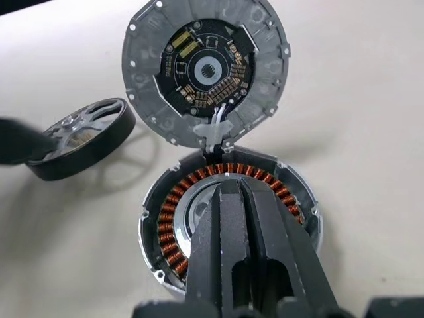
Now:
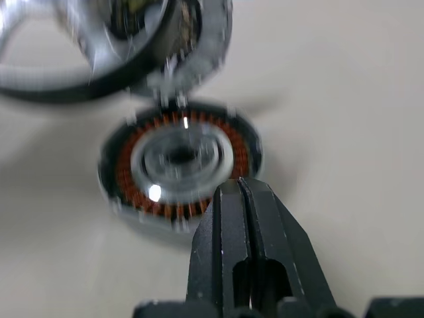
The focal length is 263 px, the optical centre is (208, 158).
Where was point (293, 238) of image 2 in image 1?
on the gripper
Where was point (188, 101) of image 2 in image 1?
[235, 149]
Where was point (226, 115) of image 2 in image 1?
[276, 169]
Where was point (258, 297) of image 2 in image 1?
on the gripper
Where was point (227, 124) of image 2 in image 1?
[278, 180]
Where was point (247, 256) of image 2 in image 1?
on the gripper
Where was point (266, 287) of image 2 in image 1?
on the gripper
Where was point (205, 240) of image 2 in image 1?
on the gripper
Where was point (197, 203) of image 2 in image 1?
hidden
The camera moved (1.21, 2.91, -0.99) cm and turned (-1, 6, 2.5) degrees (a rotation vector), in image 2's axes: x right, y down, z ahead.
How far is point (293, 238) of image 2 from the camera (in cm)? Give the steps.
Same point in image 1: it moves with the camera, so can't triangulate
Depth by eye ~ 6.5 cm
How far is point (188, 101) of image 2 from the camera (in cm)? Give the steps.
Same point in image 1: (235, 149)
Lens distortion: small
With the camera's turn undone = (235, 149) rotated by (1, -6, -2.5) degrees = (207, 144)
Parallax in y = 144 - 101 = 43 px
Pixels from centre = 144 - 158 = -14 px
Depth = (focal length * move down - pixels from centre * move ahead) / parallax = (263 * 2.91 - (-14) * (-0.99)) / 43 = (765.33 - 13.86) / 43 = 751.47 / 43 = 17.5 cm
